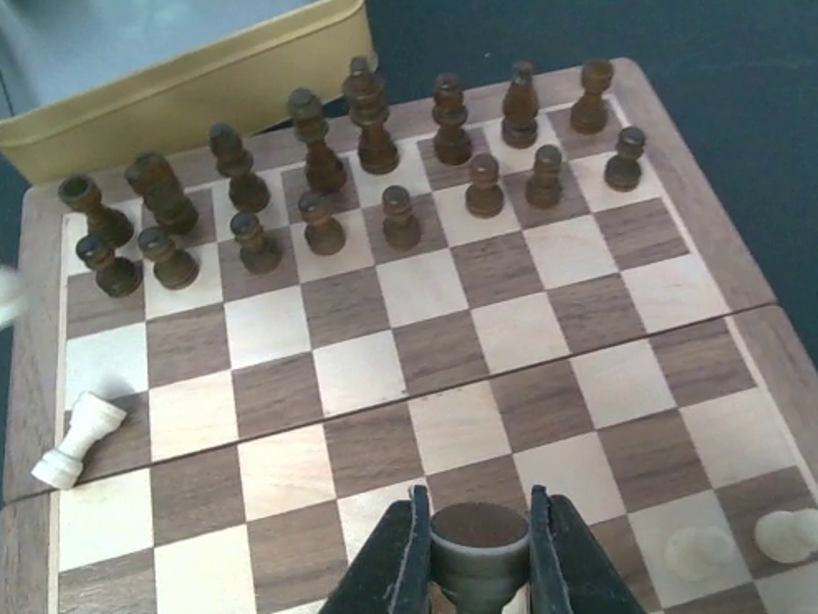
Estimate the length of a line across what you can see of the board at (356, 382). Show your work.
Real size ~ 29.5 cm
Edge pixels: (14, 382), (817, 382)
Size in the image = 817 - 14 = 803 px
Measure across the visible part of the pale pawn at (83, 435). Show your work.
Real size ~ 3.1 cm
Edge pixels: (52, 486), (105, 402)
Size in the image = sqrt((105 - 52)**2 + (486 - 402)**2) = 99 px
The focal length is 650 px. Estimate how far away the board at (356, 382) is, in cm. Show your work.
Distance from the camera = focal length * real size / size in the image = 650 * 29.5 / 803 = 23.9 cm
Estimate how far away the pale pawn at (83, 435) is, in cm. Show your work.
Distance from the camera = focal length * real size / size in the image = 650 * 3.1 / 99 = 20.4 cm
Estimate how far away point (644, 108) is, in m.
0.297
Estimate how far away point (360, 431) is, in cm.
22.7
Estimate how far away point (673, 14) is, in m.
0.362
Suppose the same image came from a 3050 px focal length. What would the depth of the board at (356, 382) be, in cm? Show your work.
Distance from the camera = focal length * real size / size in the image = 3050 * 29.5 / 803 = 112.0 cm
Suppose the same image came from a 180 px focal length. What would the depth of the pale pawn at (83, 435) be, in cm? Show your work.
Distance from the camera = focal length * real size / size in the image = 180 * 3.1 / 99 = 5.6 cm
